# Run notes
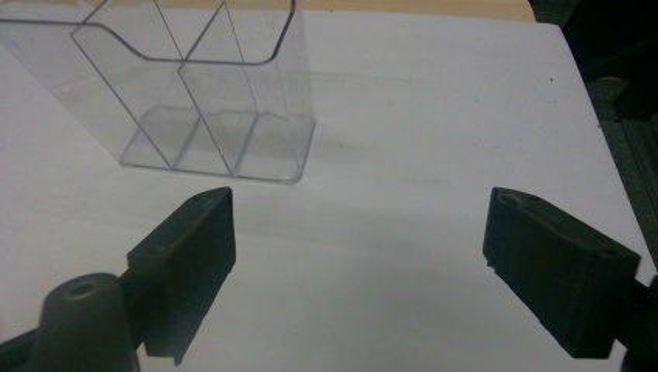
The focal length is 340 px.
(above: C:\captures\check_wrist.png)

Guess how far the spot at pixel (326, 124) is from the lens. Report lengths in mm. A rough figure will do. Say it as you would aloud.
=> Two hundred thirty-five millimetres.
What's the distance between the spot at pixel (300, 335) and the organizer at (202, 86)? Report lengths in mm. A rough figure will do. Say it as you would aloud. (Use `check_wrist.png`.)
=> One hundred twenty-three millimetres.
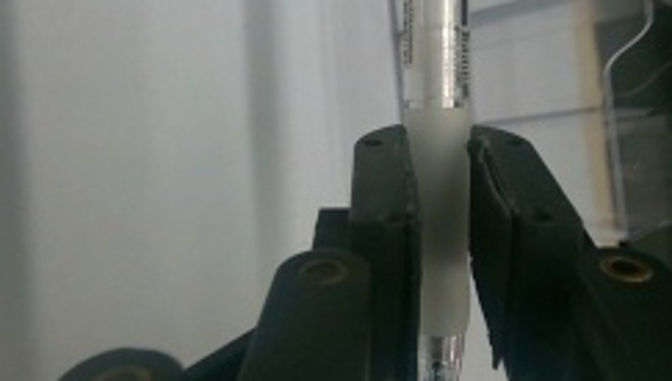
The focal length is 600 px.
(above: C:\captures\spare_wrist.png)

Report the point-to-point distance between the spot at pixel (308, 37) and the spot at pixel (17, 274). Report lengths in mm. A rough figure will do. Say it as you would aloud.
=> One hundred sixteen millimetres.
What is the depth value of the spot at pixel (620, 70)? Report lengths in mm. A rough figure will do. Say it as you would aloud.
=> One hundred eighty-one millimetres.
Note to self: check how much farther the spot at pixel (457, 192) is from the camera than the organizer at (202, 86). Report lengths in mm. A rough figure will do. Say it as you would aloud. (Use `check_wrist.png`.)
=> Forty-five millimetres.
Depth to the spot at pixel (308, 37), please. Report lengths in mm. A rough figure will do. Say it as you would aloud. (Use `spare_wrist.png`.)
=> Two hundred eight millimetres.
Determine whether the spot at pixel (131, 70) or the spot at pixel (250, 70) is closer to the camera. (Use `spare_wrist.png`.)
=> The spot at pixel (131, 70).
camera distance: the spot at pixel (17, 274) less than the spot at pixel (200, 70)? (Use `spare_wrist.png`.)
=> Yes.
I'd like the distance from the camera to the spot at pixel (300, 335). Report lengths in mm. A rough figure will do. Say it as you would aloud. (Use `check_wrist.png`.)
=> One hundred fifty-eight millimetres.
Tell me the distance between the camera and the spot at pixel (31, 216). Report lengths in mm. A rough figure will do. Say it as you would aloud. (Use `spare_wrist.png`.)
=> One hundred forty-three millimetres.
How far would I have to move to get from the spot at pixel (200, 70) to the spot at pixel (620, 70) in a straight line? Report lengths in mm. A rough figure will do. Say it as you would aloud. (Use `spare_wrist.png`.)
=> One hundred twenty-nine millimetres.
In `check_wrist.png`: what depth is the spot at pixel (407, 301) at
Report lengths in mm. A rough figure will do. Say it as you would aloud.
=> One hundred sixty-three millimetres.
